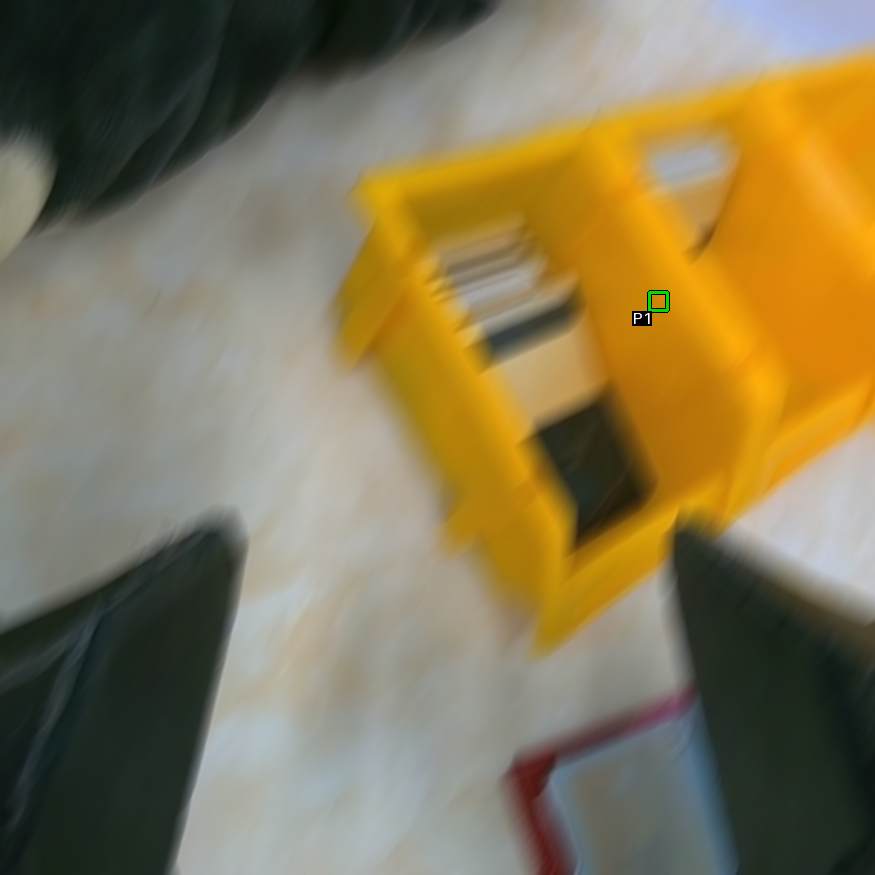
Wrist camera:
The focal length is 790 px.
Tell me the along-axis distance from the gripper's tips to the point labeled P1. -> 173 mm.
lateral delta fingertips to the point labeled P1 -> 86 mm to the right.
